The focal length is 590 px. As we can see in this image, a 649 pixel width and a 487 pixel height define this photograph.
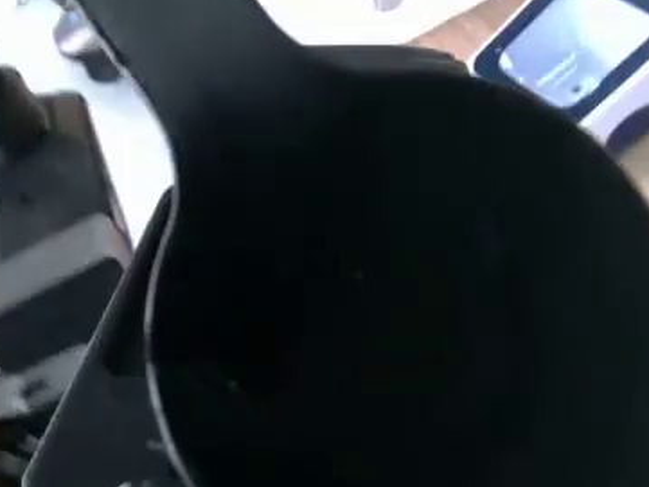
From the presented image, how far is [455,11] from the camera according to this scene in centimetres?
46.9

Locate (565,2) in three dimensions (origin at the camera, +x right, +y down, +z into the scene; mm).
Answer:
(146, -148, 377)

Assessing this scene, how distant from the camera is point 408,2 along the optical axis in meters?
0.51

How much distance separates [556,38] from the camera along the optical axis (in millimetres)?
374

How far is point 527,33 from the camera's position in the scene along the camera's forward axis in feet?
1.26

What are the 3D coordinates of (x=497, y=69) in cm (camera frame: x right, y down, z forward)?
(10.9, -11.3, 39.1)

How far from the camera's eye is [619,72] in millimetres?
345

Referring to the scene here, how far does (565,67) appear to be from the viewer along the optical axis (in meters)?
0.36

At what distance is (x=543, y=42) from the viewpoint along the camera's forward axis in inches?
14.86

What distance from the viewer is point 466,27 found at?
0.48 m

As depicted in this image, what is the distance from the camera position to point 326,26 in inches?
18.57
